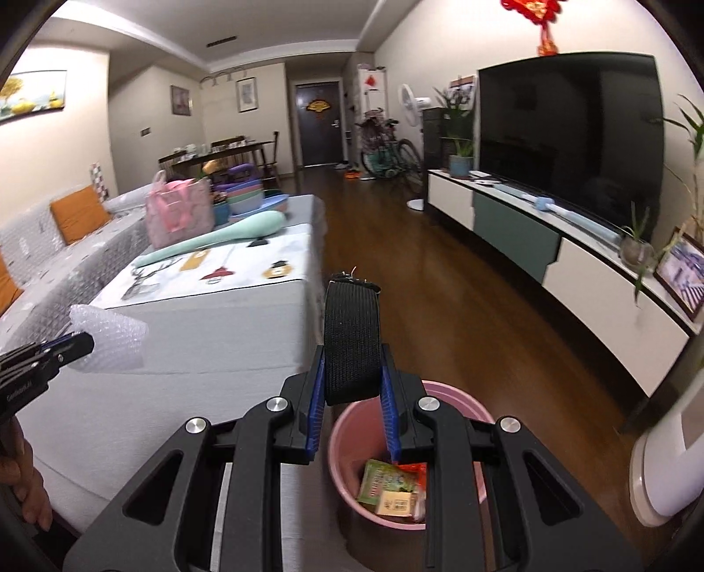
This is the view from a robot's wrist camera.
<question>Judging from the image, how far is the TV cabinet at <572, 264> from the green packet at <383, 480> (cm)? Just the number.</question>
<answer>83.4</answer>
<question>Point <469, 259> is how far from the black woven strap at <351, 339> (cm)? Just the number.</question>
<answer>147.8</answer>
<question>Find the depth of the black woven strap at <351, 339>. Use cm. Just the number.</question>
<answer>11.5</answer>
